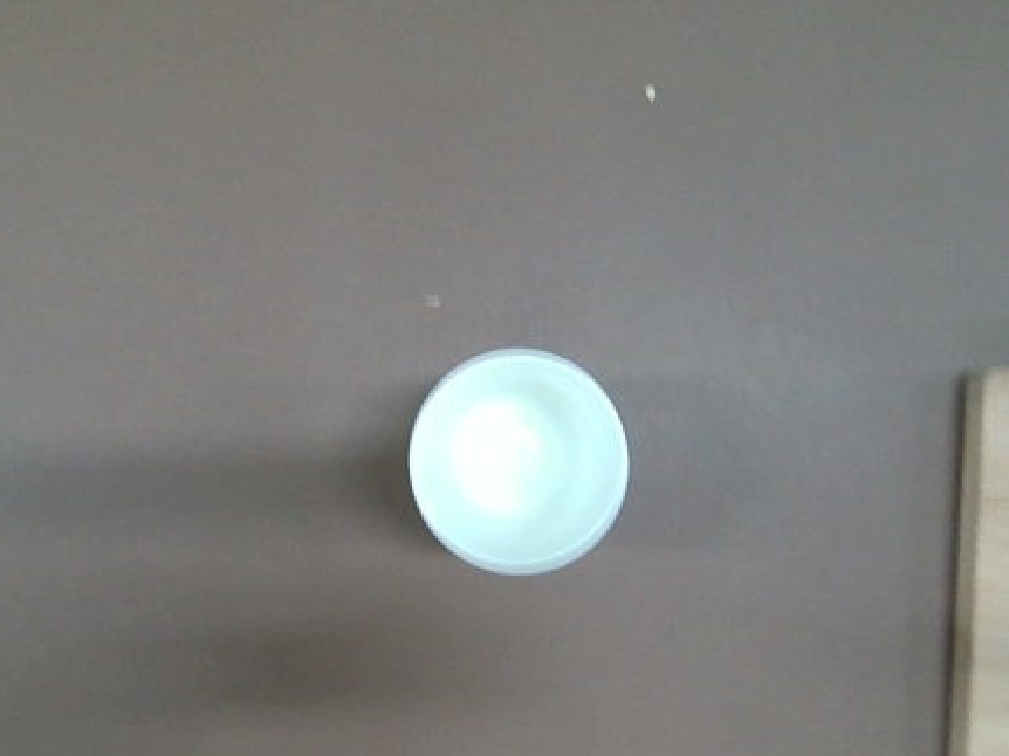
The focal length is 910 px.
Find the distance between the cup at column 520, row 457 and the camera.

Around 384 millimeters.

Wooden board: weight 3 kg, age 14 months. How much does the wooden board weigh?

The wooden board weighs 3 kg.

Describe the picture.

A round, pale cup-like object is seen from above on a grey-brown surface, with two tiny light specks nearby and the edge of a light wooden board at the right.

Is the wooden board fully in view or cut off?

Cut off by the edge

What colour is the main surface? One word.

Grey

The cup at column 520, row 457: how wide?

Around 86 millimeters.

